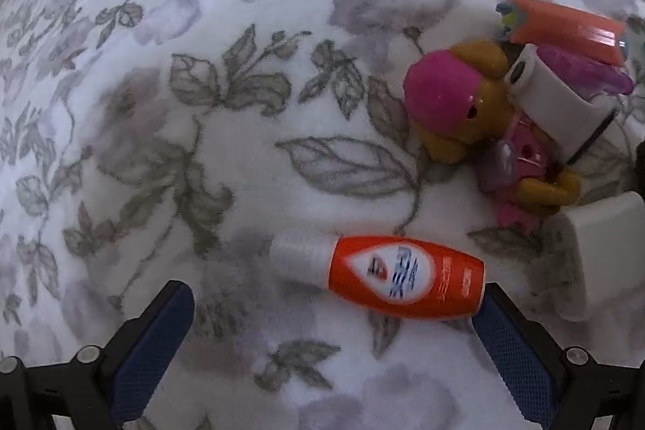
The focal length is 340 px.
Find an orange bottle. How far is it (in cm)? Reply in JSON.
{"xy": [404, 277], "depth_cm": 10.2}
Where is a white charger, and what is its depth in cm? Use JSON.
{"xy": [600, 252], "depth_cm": 8.7}
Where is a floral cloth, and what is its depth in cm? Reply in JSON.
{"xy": [189, 87], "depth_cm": 15.6}
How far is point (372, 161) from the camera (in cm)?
13.4
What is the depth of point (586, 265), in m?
0.087
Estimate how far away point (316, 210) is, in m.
0.131
